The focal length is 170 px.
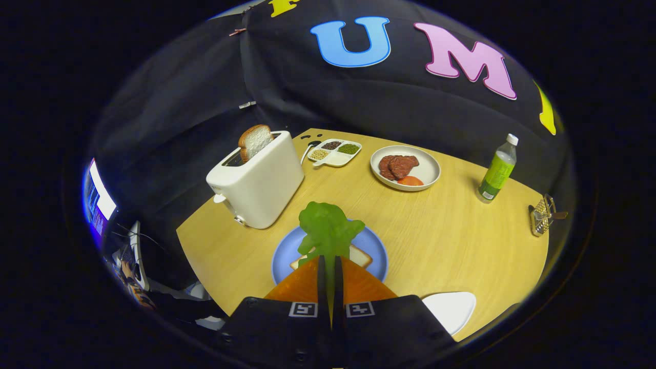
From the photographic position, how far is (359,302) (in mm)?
73

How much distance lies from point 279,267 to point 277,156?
25.0cm

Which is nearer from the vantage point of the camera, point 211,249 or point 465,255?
point 465,255

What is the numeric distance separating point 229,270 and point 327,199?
305mm

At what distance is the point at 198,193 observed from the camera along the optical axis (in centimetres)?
69.6

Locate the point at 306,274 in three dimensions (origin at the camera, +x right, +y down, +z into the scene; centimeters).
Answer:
(-1.9, 6.9, 10.6)

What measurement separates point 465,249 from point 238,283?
466mm

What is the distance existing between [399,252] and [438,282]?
0.352ft

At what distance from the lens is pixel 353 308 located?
6.2cm

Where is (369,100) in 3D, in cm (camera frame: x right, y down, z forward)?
(14.2, -40.6, 55.8)

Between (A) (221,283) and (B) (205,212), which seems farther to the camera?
(B) (205,212)

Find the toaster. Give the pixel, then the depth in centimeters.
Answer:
(259, 182), 29.8 centimeters

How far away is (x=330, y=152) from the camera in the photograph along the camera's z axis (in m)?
0.55

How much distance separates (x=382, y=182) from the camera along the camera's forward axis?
42.6 cm

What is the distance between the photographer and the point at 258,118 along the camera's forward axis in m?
0.84

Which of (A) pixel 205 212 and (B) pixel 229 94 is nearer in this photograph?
(A) pixel 205 212

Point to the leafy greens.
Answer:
(328, 228)

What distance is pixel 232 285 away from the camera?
246 mm

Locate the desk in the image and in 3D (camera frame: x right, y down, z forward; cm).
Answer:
(435, 241), at (20.3, 11.3, 27.4)

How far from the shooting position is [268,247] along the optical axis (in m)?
0.32

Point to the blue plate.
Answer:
(287, 251)
